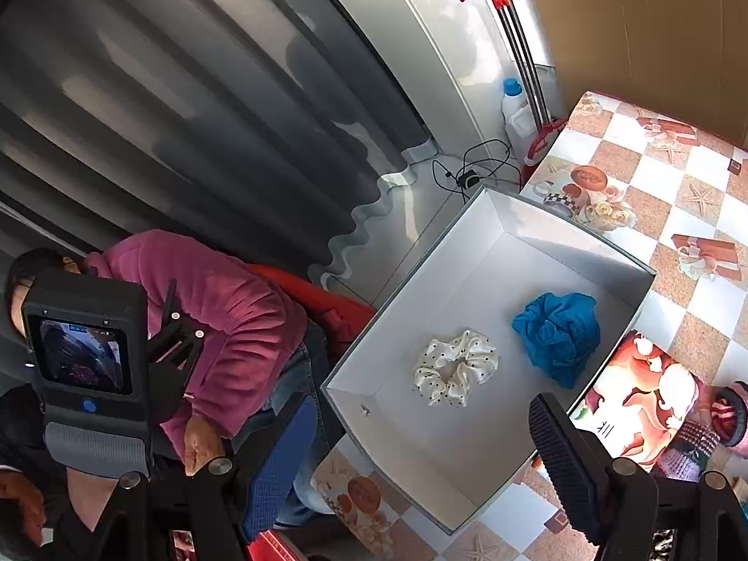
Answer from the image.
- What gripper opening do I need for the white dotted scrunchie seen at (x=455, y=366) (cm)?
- ~9.4 centimetres.
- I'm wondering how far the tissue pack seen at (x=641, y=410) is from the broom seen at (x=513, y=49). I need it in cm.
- ~80.6 centimetres.
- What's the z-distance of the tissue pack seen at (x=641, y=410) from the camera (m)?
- ~0.235 metres.
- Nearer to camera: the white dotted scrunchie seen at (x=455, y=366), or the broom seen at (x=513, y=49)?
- The white dotted scrunchie.
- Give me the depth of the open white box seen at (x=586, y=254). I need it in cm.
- ~31.9 centimetres.
